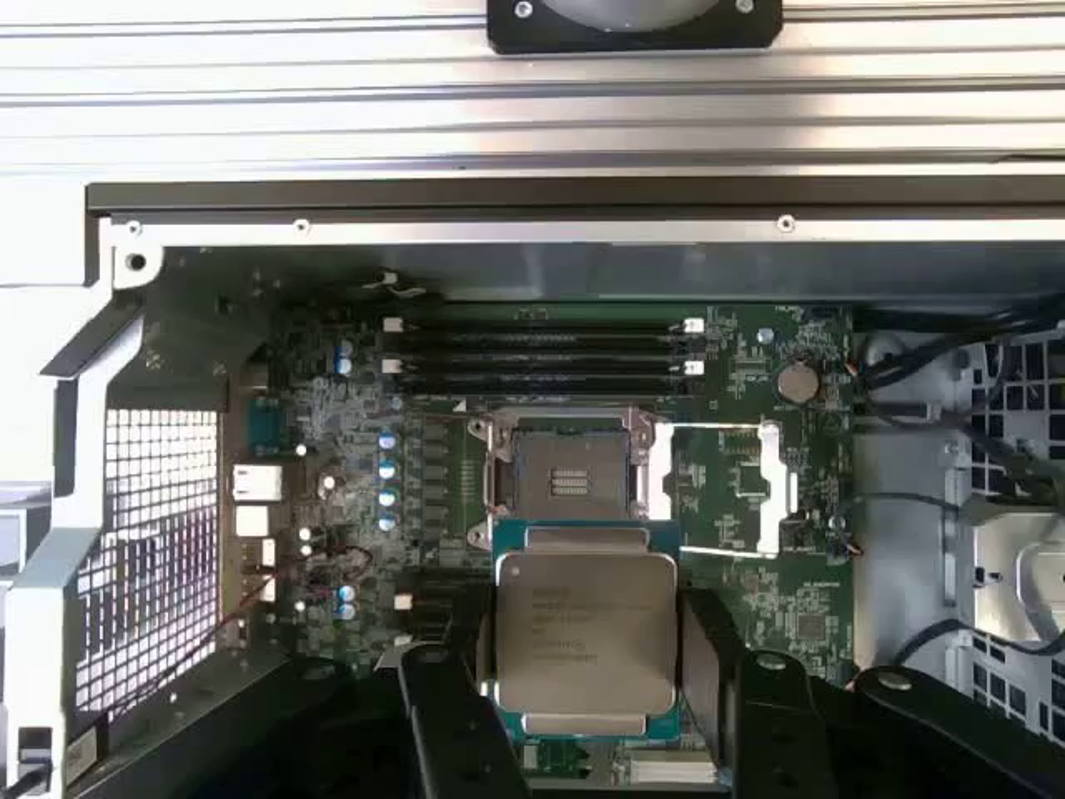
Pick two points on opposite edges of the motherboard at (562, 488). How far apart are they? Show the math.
Physical span ≈ 27.7 cm
Endpoints: (298, 482), (847, 495)
Span in pixels = √((847 - 298)² + (495 - 482)²) = 549 px
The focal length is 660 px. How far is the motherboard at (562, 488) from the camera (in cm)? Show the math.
Distance = focal length × physical span / span in pixels = 660 × 27.7 / 549 = 33.3 cm
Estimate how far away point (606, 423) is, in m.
0.330
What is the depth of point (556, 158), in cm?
35.9
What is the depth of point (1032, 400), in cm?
28.9
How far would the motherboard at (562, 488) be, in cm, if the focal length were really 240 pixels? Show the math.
Distance = focal length × physical span / span in pixels = 240 × 27.7 / 549 = 12.1 cm
